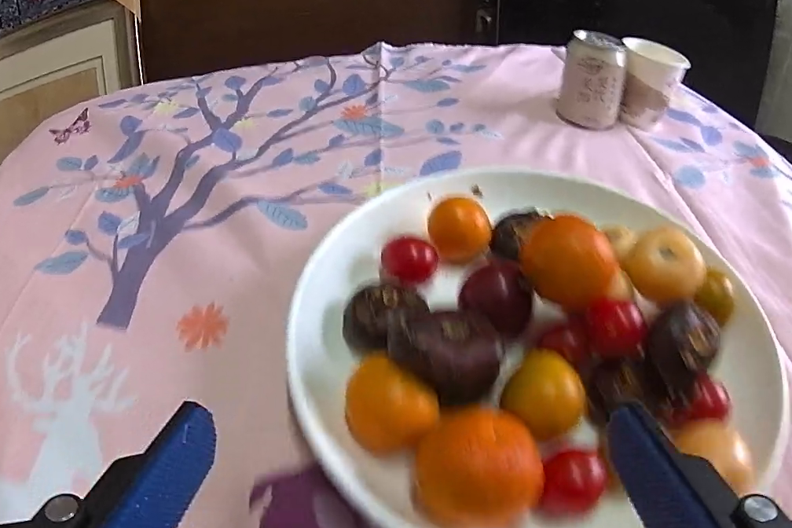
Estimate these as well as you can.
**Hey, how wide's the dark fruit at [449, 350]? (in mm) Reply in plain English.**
To fit around the dark fruit at [449, 350], the fingers should spread 43 millimetres.

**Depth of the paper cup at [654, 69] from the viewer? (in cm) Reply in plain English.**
Looking through the camera, the paper cup at [654, 69] is about 40.7 centimetres away.

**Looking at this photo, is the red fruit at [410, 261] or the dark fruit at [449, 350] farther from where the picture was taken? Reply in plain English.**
Depth comparison of the red fruit at [410, 261] and the dark fruit at [449, 350]: the farther is the red fruit.

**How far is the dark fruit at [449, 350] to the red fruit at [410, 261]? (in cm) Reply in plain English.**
In the real scene, the dark fruit at [449, 350] and the red fruit at [410, 261] are separated by 8.5 centimetres, point to point.

